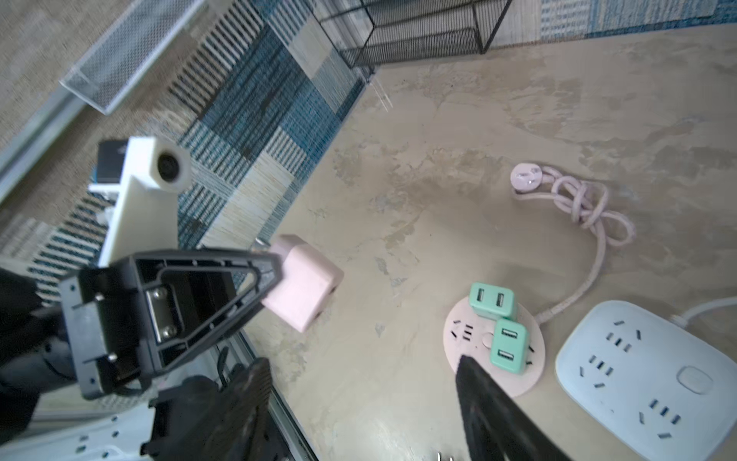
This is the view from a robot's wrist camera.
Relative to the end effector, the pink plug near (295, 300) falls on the left.
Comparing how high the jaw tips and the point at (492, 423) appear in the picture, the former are higher.
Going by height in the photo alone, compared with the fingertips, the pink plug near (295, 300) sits higher.
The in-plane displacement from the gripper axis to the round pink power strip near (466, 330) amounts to 12.0 cm right and 14.4 cm down.
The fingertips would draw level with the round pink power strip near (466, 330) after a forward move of 15.2 cm.
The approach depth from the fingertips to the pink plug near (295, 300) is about 5.7 cm.
